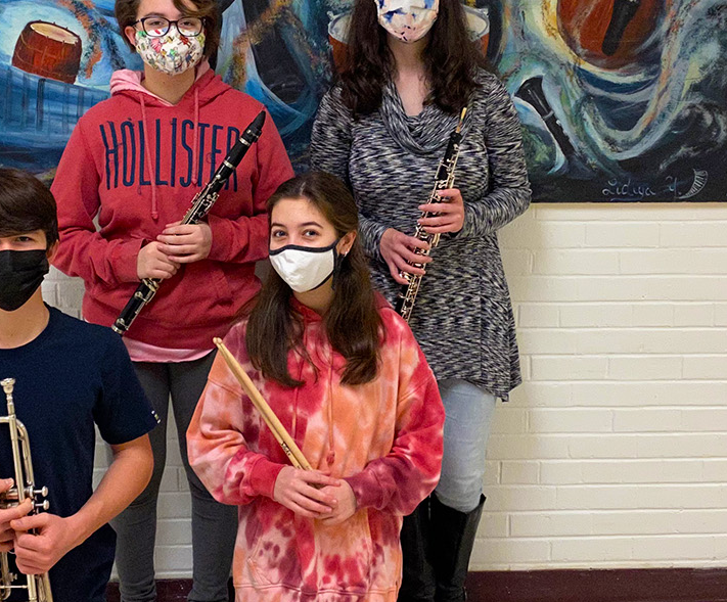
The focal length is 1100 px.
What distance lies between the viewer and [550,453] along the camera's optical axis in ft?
9.57

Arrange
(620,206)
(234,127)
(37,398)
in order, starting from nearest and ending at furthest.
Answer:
(37,398) < (234,127) < (620,206)

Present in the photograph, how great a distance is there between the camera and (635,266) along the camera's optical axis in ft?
9.34

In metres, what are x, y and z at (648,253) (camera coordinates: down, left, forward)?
(-0.12, -0.70, 2.84)

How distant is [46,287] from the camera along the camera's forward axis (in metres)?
2.59

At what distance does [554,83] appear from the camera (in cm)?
270

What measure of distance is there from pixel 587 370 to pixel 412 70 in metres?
0.92

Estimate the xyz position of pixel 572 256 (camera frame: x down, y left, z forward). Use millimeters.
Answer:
(-115, -507, 2810)

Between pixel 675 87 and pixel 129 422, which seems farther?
pixel 675 87

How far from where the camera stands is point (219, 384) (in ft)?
7.21

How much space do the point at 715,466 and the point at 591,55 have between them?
110 cm

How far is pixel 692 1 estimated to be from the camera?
2712 millimetres

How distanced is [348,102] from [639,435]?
1.17 meters

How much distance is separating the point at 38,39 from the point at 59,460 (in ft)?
3.43

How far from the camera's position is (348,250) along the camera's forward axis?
2159mm

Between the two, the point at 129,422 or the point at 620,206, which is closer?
the point at 129,422

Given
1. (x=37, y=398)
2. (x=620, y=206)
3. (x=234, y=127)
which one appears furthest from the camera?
(x=620, y=206)

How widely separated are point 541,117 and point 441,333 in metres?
0.62

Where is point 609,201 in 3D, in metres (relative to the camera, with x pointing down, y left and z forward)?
(-0.25, -0.60, 2.79)

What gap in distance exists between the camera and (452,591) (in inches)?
104

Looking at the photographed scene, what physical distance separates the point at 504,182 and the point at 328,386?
65 cm

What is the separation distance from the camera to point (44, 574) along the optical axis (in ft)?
6.31

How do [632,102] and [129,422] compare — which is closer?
[129,422]
